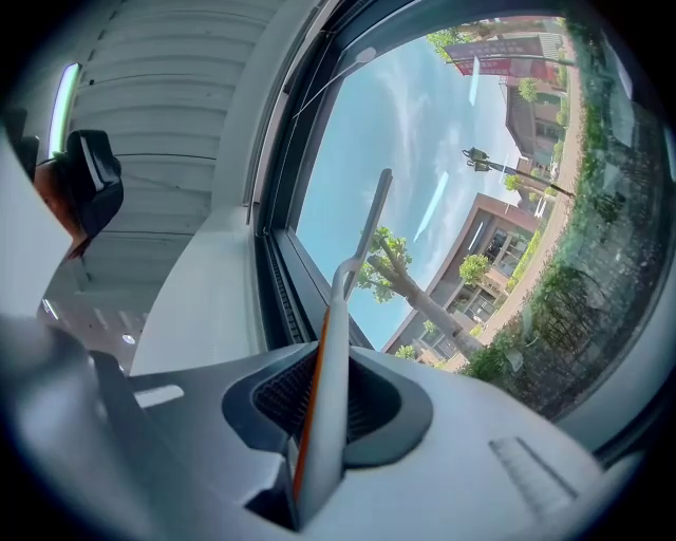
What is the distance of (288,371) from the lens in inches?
2.80

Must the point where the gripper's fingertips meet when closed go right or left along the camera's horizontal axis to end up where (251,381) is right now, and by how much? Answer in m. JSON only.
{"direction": "left", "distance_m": 0.027}

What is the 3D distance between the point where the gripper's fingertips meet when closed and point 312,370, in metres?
0.02

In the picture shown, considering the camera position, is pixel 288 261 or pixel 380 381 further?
pixel 288 261

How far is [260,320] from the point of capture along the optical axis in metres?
0.30

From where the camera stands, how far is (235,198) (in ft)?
3.42

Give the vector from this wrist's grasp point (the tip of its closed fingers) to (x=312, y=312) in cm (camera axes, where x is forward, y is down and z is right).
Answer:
(16.4, 2.6, -3.1)

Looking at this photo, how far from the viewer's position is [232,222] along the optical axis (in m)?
0.70

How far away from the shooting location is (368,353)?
0.291 ft

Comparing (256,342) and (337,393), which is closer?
(337,393)

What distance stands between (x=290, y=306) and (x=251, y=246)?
0.38 metres

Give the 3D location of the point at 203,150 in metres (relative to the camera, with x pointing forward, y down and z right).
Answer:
(0.907, -0.959, -1.075)

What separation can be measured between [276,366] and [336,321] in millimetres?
51

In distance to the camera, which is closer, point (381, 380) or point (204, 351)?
point (381, 380)

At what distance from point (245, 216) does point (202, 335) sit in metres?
0.78

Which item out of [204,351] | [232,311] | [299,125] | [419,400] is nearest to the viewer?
[419,400]

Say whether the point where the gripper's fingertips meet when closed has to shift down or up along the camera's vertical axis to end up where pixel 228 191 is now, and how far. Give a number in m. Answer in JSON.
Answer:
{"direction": "up", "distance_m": 0.631}

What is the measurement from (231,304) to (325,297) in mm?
208

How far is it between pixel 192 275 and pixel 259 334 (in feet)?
0.83

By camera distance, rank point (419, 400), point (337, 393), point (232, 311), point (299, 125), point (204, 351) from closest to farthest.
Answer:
point (419, 400)
point (337, 393)
point (204, 351)
point (232, 311)
point (299, 125)

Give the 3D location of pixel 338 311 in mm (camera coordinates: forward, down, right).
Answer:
(116, 33, 3)

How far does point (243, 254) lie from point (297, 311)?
0.34m

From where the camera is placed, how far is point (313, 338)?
227 millimetres

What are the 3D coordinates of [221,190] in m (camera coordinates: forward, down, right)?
(1.027, -0.600, -0.885)

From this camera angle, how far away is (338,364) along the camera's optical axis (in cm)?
8.4

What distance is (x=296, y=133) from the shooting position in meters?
0.40

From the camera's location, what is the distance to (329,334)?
0.10 meters
